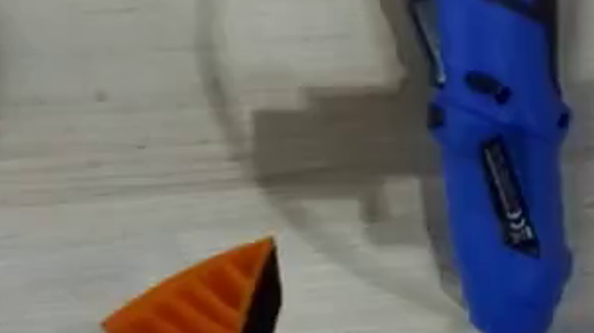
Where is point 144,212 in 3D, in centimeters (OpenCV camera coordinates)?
(-6.3, 2.0, 32.2)

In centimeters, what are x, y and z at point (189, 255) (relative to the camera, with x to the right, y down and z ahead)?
(-4.6, 3.9, 32.6)

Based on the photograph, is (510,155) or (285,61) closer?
(510,155)

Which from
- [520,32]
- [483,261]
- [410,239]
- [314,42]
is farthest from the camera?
[410,239]

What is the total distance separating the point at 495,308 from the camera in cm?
27.5

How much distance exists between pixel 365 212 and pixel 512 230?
0.236 ft

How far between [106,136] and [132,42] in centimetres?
4.1

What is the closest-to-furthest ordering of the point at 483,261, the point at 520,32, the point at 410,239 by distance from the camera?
1. the point at 520,32
2. the point at 483,261
3. the point at 410,239

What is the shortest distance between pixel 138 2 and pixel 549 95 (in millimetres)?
159

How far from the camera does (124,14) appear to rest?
297 millimetres

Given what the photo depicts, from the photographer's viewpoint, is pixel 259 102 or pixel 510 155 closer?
pixel 510 155

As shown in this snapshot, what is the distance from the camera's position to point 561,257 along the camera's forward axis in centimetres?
26.9

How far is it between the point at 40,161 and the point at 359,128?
0.131m

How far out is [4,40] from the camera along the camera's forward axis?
30.5cm

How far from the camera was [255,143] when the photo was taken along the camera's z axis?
30.7 centimetres

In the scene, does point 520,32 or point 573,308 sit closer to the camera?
point 520,32

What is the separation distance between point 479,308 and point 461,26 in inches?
4.43

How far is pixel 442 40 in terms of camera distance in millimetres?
254

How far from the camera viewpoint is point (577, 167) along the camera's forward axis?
0.967ft

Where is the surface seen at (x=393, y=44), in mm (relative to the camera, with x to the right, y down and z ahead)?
(38, -49, 288)

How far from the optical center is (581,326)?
31.9cm

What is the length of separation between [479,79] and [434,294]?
0.376ft

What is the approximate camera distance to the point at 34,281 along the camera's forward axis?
338 millimetres
